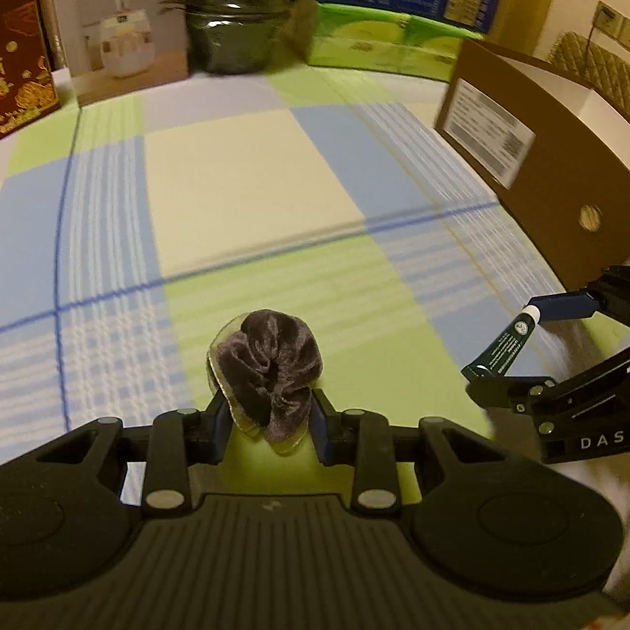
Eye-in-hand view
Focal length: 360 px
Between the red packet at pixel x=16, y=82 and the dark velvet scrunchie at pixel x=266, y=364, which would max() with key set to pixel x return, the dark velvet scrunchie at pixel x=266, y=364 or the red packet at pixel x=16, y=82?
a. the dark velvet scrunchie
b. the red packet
a
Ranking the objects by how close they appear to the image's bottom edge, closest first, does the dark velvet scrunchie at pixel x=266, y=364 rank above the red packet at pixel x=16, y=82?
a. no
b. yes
b
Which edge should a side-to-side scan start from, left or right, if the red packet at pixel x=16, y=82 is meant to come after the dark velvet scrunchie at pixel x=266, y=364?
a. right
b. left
a
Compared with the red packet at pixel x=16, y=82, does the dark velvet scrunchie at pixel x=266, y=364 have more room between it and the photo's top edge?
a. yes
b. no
a
